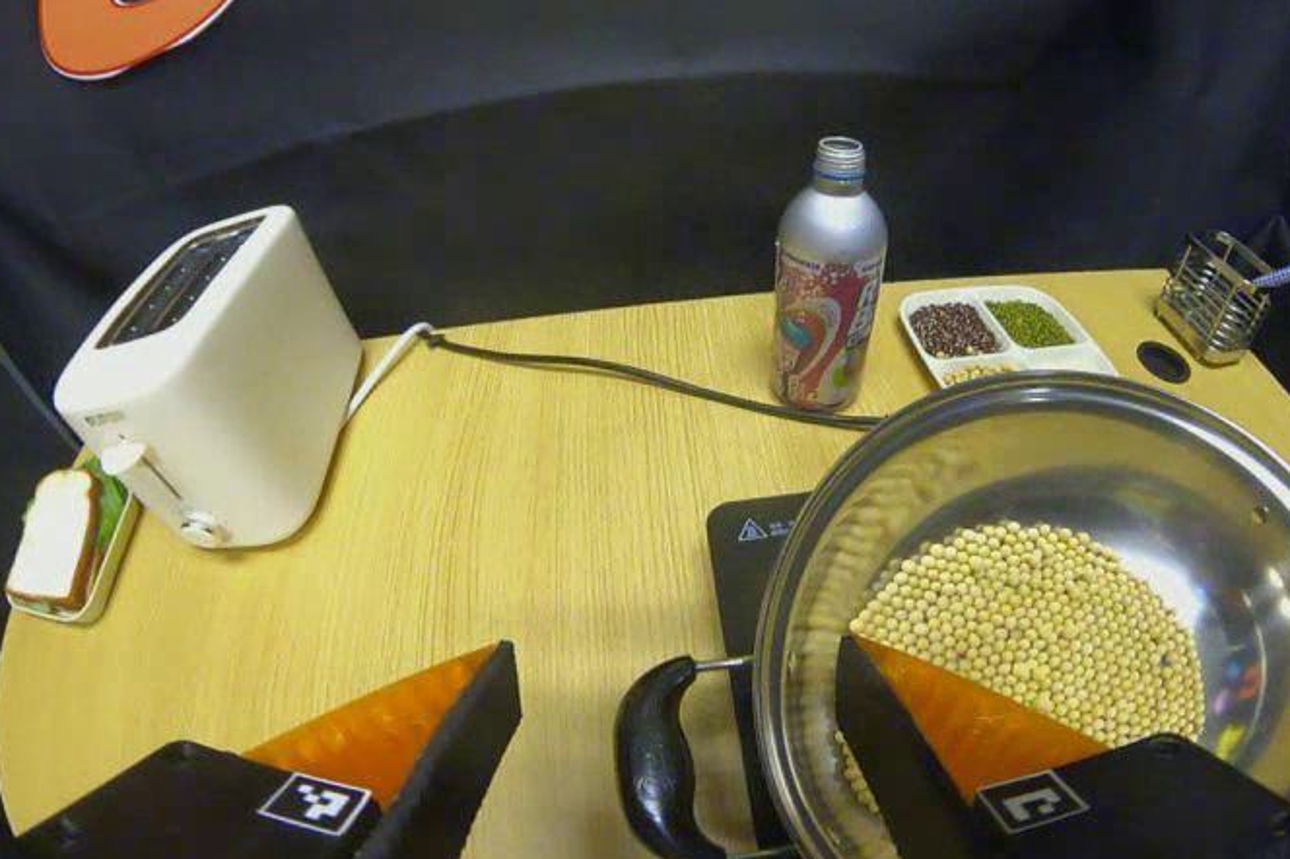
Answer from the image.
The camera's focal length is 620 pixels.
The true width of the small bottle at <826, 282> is 5.7 cm.
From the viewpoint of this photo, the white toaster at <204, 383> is 25.0 cm away.
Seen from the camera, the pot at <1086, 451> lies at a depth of 22.1 cm.
